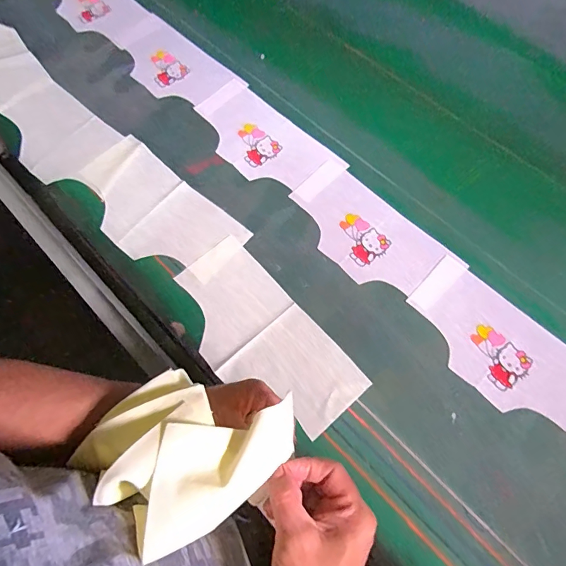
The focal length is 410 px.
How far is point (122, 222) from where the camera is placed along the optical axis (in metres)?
0.667

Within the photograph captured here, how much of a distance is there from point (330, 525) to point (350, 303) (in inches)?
12.81

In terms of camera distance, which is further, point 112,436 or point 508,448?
point 508,448

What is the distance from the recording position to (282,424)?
0.343 meters

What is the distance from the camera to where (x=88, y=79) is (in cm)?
78.4

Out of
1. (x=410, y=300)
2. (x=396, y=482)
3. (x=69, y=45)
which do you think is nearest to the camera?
(x=396, y=482)

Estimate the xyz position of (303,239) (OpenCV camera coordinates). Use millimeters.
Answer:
(32, -68, 639)

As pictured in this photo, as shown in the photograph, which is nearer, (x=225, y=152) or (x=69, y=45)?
(x=225, y=152)

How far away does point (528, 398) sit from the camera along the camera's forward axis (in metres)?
0.543

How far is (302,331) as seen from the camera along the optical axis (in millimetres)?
570

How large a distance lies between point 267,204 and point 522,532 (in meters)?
0.554

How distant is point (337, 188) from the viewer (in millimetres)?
670

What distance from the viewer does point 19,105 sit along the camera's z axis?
751 mm

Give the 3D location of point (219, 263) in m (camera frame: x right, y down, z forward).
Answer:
(-0.097, -0.030, 0.628)

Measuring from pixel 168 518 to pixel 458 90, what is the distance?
2.874ft

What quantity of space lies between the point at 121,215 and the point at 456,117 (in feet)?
2.163

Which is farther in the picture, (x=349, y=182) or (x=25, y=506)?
(x=349, y=182)

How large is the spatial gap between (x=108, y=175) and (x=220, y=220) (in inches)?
8.64

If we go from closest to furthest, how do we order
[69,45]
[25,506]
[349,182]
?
1. [25,506]
2. [349,182]
3. [69,45]

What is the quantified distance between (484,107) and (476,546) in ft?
2.432

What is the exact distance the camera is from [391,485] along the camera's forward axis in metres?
0.505

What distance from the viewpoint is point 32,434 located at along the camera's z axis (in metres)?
0.373

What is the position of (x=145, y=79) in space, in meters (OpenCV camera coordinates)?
(-0.260, -0.386, 0.779)
